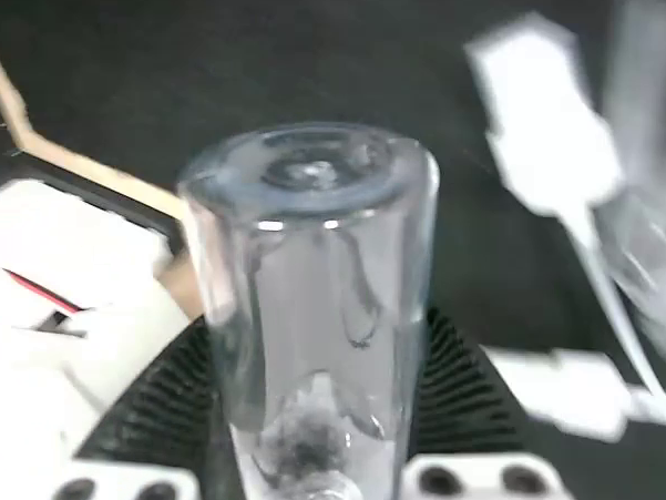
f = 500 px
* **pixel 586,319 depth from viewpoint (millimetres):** 168
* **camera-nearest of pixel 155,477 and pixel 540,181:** pixel 155,477
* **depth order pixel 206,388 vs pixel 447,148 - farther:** pixel 447,148
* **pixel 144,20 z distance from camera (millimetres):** 137
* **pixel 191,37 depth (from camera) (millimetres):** 138
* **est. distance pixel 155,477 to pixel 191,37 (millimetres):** 112
